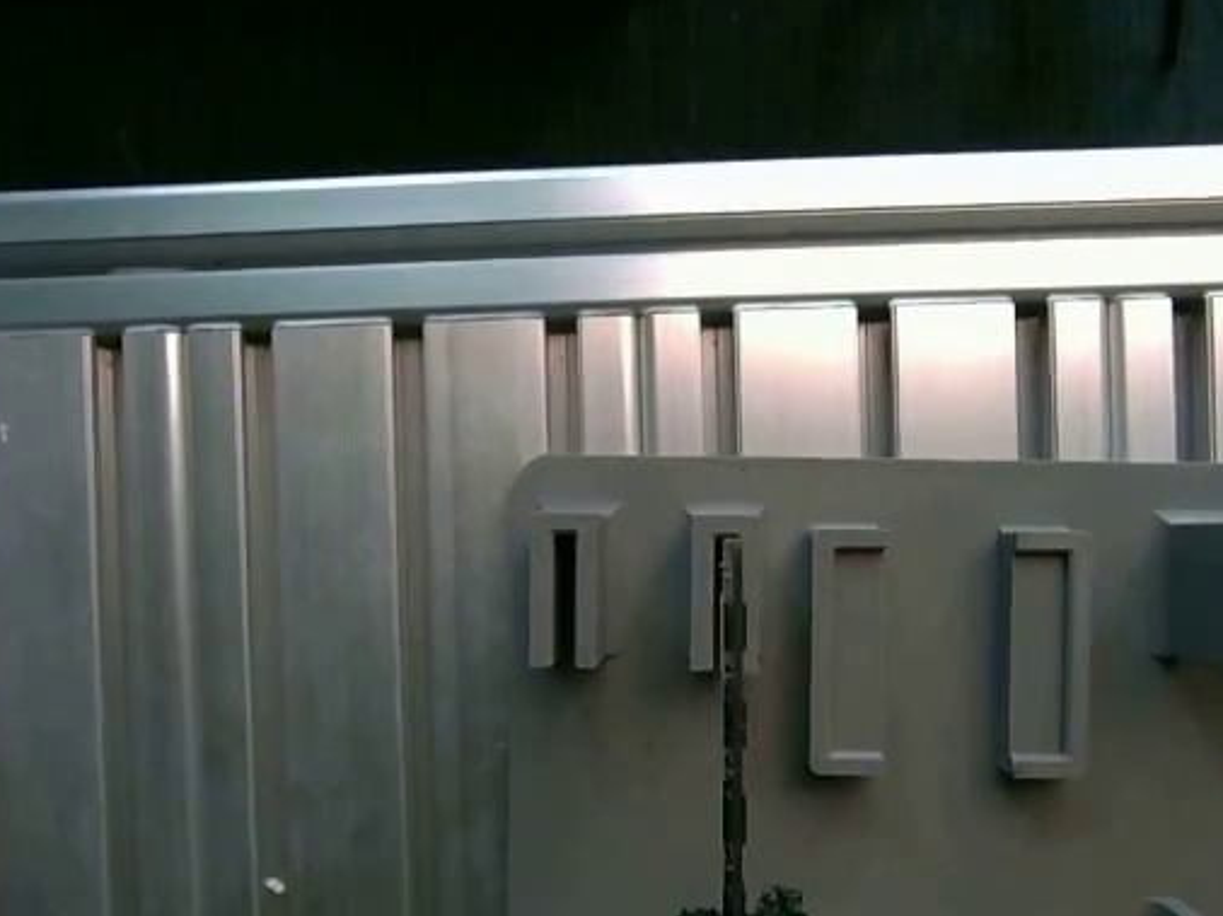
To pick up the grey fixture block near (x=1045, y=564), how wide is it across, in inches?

0.8 in

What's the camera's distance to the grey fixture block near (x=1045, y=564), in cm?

22.5 cm

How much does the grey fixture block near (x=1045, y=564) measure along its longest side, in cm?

5.9 cm

